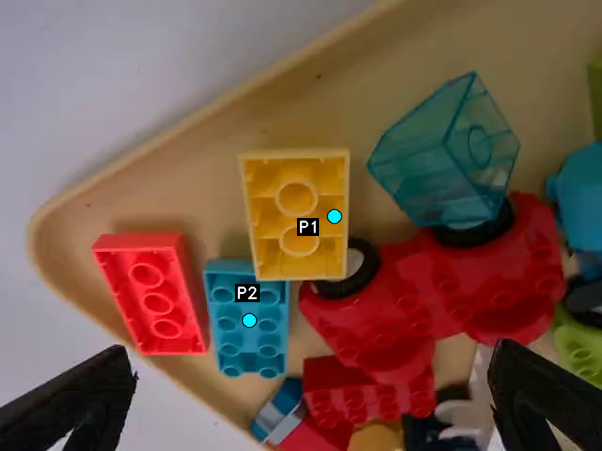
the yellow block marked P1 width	3.2 centimetres
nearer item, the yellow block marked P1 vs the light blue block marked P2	The yellow block
